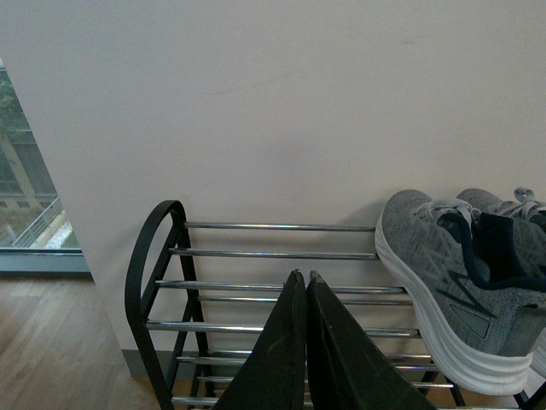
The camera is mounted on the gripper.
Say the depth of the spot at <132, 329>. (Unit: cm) Maybe 33.8 cm.
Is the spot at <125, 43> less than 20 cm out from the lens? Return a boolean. false
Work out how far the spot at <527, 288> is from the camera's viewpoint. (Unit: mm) Estimated at 214 mm.
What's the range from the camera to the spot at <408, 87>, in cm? Close to 40.8 cm.
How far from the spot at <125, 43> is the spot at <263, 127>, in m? Close to 0.187 m.
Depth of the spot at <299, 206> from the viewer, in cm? The depth is 50.3 cm.
